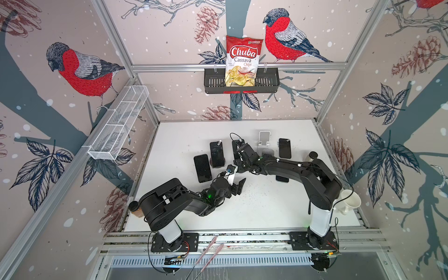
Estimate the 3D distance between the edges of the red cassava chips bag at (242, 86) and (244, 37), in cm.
23.4
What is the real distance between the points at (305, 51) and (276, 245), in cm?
97.1
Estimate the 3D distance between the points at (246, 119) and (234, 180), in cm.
60.8
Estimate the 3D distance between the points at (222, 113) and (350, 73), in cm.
80.4
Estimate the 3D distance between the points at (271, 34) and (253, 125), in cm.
57.9
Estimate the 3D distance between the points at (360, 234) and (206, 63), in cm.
114.1
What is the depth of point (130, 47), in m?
0.88
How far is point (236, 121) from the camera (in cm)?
127.5
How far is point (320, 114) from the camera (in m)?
1.22
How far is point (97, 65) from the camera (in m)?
0.75
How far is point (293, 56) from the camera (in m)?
0.94
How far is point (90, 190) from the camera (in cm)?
68.6
